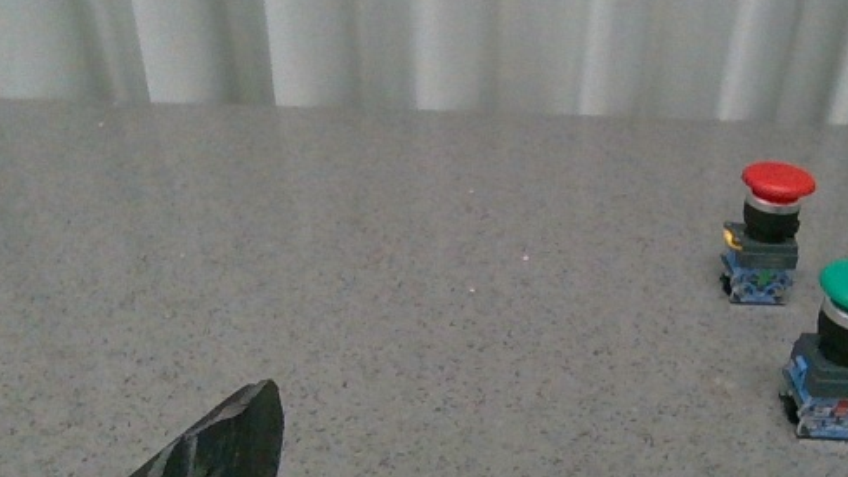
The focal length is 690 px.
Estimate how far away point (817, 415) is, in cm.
30.3
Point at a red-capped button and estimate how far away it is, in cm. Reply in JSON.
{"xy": [776, 181], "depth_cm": 37.0}
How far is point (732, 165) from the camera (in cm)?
59.0
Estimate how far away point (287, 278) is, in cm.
41.6
